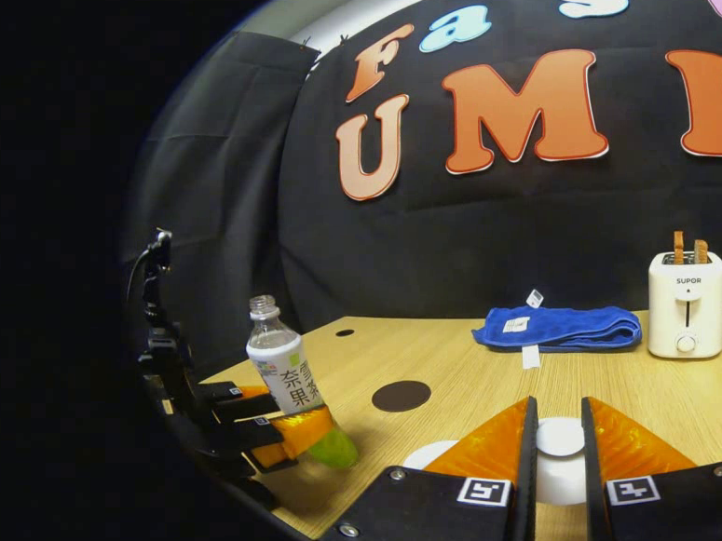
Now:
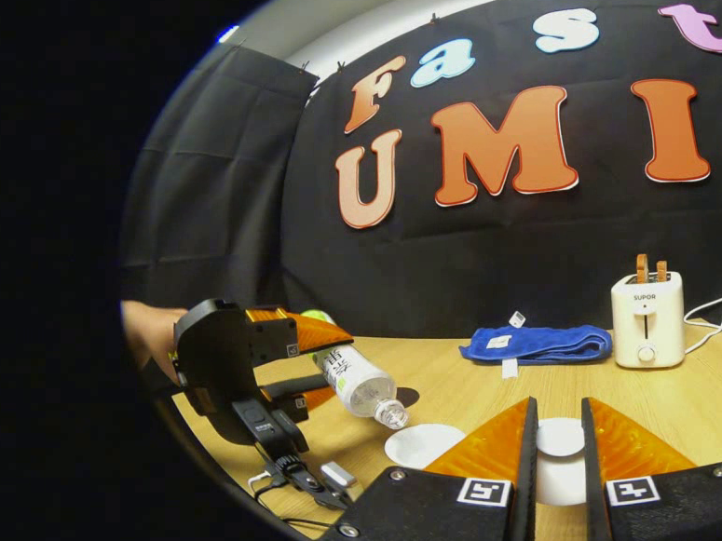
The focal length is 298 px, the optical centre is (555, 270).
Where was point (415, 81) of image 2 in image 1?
[424, 46]
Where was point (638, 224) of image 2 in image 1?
[672, 200]
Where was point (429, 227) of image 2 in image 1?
[438, 197]
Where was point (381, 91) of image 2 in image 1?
[387, 58]
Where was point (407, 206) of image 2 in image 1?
[414, 174]
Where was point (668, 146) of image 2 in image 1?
[705, 118]
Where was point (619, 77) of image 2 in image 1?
[651, 46]
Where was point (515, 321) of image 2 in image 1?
[533, 301]
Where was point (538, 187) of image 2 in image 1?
[563, 154]
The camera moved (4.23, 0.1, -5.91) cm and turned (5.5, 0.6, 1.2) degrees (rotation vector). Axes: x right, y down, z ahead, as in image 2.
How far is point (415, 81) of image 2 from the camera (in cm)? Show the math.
Same point in image 1: (424, 46)
Lens distortion: too large to triangulate
Depth by eye ≈ 68.9 cm
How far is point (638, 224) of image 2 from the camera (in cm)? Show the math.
Same point in image 1: (672, 200)
Lens distortion: too large to triangulate
Depth by eye ≈ 62.1 cm
